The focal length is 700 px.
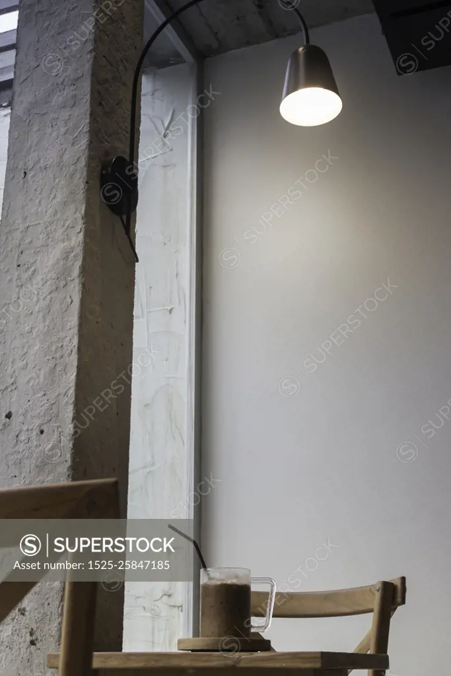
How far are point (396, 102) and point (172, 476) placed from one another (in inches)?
70.4

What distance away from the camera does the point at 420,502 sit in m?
2.50

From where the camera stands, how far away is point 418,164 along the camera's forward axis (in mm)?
2807

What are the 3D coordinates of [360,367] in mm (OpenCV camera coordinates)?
(520, 113, 2695)

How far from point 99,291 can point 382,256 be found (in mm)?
1467

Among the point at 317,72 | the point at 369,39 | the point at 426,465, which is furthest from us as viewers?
the point at 369,39

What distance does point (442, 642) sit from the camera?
2.35 m

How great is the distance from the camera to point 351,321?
108 inches

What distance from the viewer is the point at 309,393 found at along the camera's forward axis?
2736 mm

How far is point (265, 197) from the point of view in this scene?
3.03 meters

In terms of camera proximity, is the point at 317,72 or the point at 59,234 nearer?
the point at 59,234

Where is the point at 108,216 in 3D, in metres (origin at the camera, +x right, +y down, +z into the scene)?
(-0.29, -0.30, 1.72)

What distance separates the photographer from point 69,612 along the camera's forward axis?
2.10ft

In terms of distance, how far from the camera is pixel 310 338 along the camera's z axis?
9.15ft

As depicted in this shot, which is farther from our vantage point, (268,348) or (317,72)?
(268,348)

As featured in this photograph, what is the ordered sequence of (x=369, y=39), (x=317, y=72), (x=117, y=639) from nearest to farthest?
(x=117, y=639), (x=317, y=72), (x=369, y=39)

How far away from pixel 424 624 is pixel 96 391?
4.96 feet

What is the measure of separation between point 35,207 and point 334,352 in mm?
1421

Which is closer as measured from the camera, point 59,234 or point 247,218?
point 59,234

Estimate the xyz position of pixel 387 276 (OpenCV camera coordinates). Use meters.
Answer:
(0.63, -0.24, 2.75)

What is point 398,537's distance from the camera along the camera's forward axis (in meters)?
2.49

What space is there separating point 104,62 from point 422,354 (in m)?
1.54

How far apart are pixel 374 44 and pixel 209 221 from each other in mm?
1031
